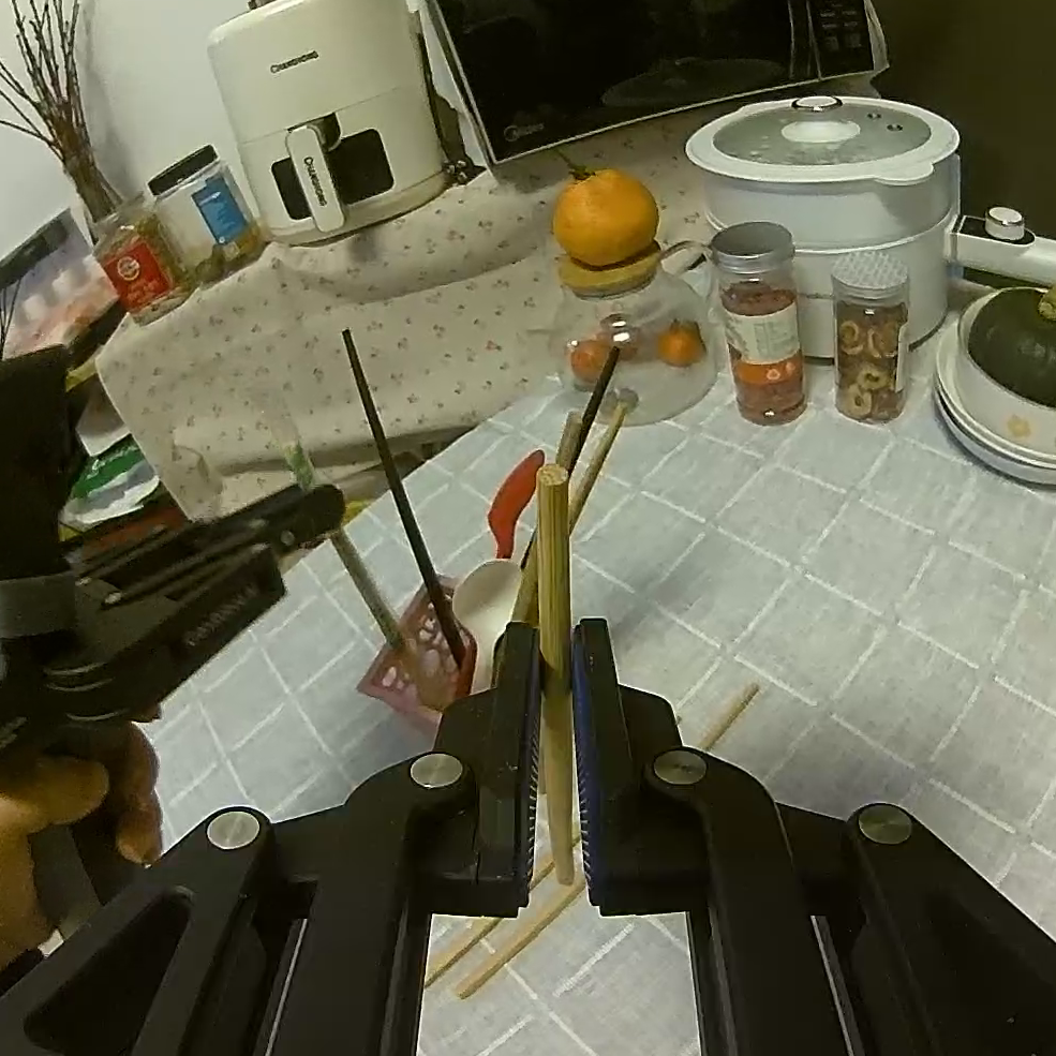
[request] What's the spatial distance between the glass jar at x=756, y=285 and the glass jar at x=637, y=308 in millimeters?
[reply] About 109 mm.
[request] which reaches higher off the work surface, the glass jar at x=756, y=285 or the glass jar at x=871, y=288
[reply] The glass jar at x=756, y=285.
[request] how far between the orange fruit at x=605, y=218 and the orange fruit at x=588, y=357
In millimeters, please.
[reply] About 126 mm.
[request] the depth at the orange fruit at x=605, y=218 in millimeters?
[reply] About 454 mm.
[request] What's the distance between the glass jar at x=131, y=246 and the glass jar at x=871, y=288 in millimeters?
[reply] About 773 mm.
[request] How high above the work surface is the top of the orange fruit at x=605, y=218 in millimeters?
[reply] About 191 mm.
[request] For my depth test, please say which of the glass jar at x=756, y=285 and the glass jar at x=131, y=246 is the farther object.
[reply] The glass jar at x=131, y=246.
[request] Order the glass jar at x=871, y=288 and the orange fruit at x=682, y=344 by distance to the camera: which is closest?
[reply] The glass jar.
